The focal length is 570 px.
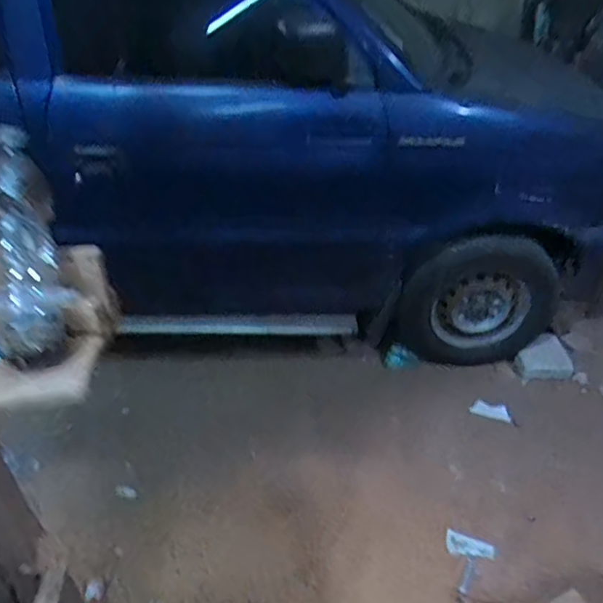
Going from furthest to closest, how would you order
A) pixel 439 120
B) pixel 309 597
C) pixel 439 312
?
pixel 439 312, pixel 439 120, pixel 309 597

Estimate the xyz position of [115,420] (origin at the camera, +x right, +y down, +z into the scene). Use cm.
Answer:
(-69.2, 44.3, 211.8)

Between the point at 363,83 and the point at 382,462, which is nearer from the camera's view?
the point at 363,83

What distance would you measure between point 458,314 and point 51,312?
6.317ft

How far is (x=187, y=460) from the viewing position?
2.108m

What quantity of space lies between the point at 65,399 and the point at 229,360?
5.732 feet

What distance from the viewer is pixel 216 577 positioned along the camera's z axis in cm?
168.3

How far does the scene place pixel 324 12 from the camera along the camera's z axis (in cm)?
193.7

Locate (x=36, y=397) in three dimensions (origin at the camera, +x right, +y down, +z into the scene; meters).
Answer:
(-0.260, 0.095, 0.562)

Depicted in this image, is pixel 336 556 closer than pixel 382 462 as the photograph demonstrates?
Yes

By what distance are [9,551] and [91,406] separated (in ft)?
3.638

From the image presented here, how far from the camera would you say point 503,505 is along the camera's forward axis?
74.82 inches

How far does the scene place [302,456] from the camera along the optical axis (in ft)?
6.417

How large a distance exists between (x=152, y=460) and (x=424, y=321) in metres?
1.194

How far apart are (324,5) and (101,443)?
172.4cm

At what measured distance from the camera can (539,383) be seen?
7.922 feet

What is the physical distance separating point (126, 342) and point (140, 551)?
827 millimetres

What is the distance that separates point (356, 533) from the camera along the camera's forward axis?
179.2 centimetres

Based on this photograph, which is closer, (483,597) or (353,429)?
(483,597)

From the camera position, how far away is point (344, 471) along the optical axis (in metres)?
1.906

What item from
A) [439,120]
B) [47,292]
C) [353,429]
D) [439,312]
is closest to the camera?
[47,292]

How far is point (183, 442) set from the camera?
2152mm

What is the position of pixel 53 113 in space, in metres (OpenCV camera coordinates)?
(-0.768, -0.581, 1.802)
